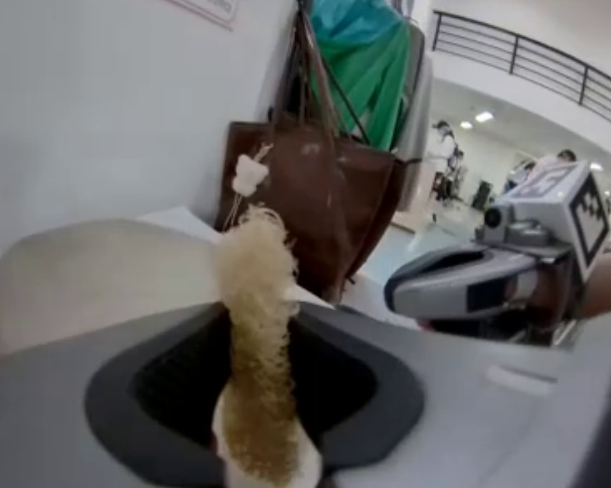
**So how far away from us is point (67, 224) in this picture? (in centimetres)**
26.1 cm

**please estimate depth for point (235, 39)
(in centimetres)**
36.1 cm

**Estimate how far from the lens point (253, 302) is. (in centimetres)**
10.1 cm

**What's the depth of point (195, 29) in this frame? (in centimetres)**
28.1 cm

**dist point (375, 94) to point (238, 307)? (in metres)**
0.695 m

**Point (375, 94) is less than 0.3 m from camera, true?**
nope

